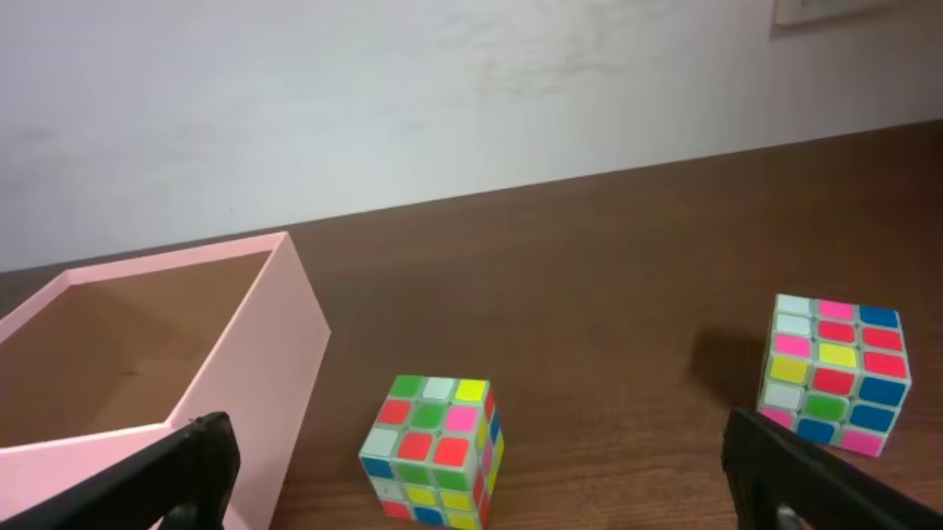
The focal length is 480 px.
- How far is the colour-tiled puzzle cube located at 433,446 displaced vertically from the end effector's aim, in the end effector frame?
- 4.2 inches down
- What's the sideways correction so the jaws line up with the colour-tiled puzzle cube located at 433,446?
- 0.7 inches left
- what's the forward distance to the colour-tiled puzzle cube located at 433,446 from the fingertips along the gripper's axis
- 4.0 inches
